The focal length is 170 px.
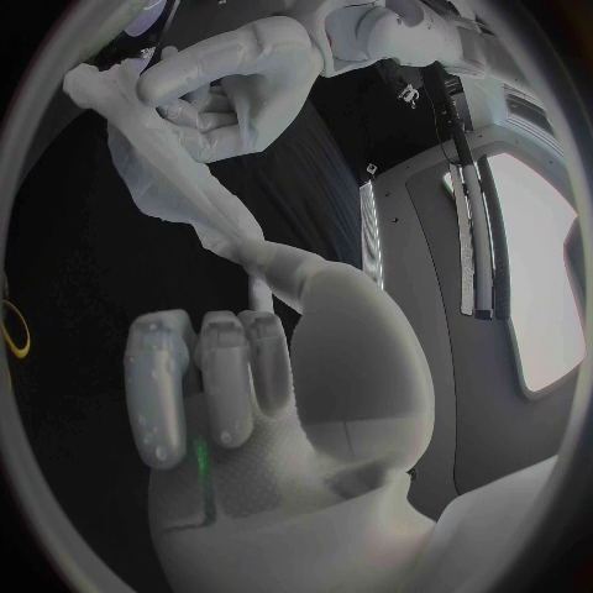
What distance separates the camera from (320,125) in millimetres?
1739

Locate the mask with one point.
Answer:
(187, 185)

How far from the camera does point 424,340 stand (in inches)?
41.29

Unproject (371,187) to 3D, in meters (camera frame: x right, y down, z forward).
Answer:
(1.331, -1.459, 2.374)

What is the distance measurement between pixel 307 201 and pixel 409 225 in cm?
130.4

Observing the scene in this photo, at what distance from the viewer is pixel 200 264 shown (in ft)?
1.65

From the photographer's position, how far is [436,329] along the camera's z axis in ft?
3.28

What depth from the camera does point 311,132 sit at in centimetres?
147.4

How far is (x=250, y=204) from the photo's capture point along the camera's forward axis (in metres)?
0.73

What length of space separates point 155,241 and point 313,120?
2085mm

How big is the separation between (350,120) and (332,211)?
1.53 metres

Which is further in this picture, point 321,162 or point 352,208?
point 352,208

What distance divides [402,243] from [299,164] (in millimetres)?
1277

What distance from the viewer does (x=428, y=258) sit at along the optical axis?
4.149 ft

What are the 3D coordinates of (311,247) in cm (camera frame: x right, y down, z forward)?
(13.7, -26.1, 109.9)

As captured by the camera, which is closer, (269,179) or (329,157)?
(269,179)

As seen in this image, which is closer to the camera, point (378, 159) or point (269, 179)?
point (269, 179)

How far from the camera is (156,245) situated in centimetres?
39.1
